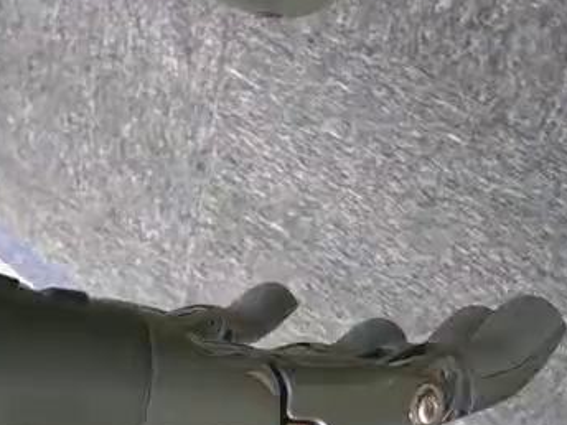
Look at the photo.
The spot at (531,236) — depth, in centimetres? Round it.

approximately 64 cm

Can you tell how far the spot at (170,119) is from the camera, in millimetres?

approximately 855 mm

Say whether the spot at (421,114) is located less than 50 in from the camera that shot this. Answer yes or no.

yes

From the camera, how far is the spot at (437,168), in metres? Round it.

approximately 0.67 m

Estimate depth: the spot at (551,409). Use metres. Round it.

approximately 0.72 m

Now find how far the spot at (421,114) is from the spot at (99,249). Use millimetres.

approximately 599 mm

